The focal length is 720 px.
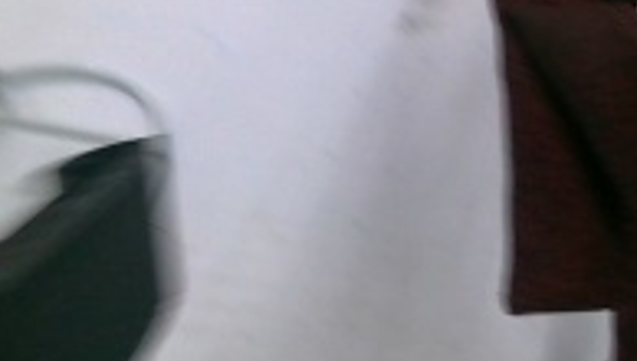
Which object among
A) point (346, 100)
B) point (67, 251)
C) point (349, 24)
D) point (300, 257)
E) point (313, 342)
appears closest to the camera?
point (67, 251)

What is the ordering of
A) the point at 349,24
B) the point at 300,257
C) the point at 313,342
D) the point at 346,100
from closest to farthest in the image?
the point at 313,342 < the point at 300,257 < the point at 346,100 < the point at 349,24

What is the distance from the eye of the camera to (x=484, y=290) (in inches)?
10.79

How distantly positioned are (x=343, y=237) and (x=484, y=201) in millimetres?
63

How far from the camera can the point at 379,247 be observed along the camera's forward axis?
0.29 meters

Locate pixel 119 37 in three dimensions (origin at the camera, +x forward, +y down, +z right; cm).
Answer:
(40.9, -8.0, -10.8)

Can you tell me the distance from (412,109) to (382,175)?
0.04 meters

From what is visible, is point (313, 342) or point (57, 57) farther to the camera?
point (57, 57)

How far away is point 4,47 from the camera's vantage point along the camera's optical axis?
1.357ft

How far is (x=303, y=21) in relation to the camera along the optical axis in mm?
405

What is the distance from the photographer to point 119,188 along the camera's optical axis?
0.08 metres

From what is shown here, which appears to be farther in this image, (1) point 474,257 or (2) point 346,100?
(2) point 346,100

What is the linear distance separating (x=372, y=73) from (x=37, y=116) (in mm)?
167

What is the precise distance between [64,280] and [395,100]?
292 mm

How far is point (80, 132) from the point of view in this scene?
1.178ft

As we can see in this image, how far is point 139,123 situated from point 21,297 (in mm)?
301

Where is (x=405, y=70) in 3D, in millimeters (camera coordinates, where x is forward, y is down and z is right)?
(367, -57, 46)

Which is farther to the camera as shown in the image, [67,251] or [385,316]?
[385,316]

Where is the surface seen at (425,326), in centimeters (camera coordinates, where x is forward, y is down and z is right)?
(26.7, 5.4, 4.1)

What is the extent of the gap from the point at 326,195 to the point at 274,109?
0.207ft

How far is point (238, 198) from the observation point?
320mm

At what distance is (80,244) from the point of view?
73mm

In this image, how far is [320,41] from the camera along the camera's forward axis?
0.39m
